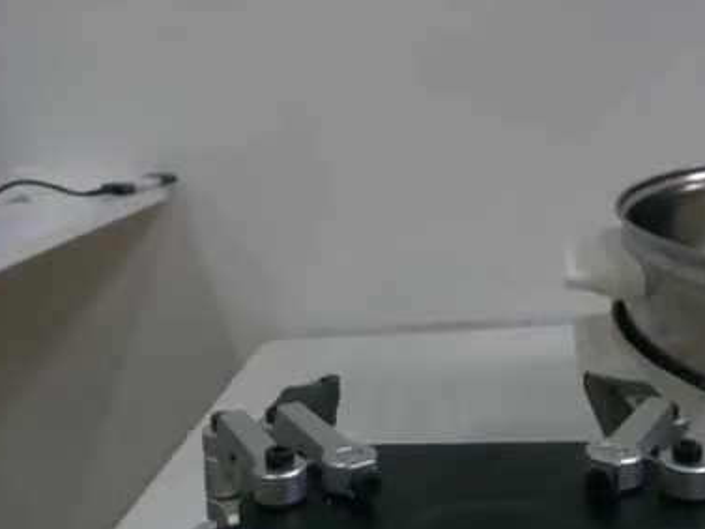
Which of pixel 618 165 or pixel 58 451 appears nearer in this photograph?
pixel 618 165

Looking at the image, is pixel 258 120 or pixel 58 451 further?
pixel 58 451

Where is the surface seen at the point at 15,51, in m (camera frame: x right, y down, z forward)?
(-0.404, -0.259, 0.788)

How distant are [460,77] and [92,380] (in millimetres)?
643

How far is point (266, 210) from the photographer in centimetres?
77.1

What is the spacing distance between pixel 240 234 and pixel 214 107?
156 millimetres

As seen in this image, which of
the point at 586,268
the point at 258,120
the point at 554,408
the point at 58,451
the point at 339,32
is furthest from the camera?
the point at 58,451

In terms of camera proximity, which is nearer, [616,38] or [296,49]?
[616,38]

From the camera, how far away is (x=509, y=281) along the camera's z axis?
72.5 centimetres

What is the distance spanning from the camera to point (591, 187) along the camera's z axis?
66.8 centimetres

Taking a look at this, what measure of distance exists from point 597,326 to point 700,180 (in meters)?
0.14

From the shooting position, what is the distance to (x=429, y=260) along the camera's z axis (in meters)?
0.74

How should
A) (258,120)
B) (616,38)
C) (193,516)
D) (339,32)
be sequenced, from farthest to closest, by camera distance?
1. (258,120)
2. (339,32)
3. (616,38)
4. (193,516)

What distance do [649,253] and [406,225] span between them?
0.43 meters

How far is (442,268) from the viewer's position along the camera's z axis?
740mm

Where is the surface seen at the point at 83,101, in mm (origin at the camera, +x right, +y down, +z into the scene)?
(-325, -199, 786)

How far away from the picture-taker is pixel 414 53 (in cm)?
67.2

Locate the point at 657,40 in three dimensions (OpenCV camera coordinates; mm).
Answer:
(321, -237, 603)

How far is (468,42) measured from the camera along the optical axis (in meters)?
0.65

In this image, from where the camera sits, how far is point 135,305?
2.795ft

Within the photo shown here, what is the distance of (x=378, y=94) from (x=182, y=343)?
420 millimetres

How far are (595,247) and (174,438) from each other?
70.6cm

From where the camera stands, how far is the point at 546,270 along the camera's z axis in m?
0.71
